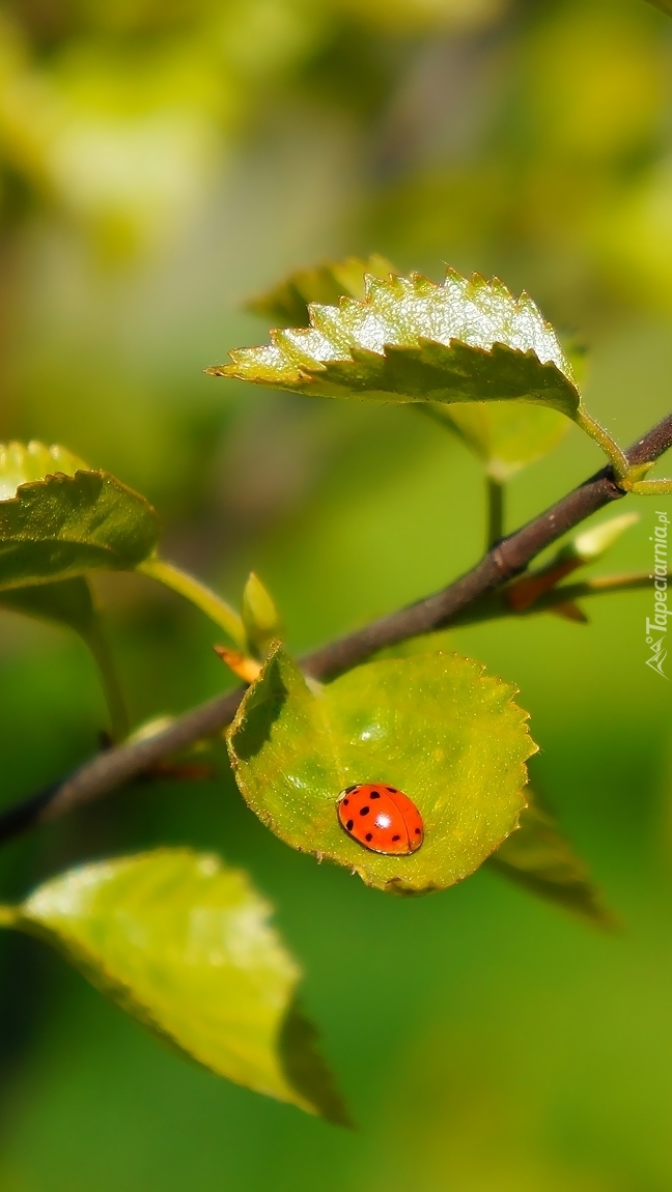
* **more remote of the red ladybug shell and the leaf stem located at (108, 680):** The leaf stem.
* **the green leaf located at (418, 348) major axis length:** 0.9 inches.
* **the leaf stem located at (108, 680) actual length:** 0.4 inches.
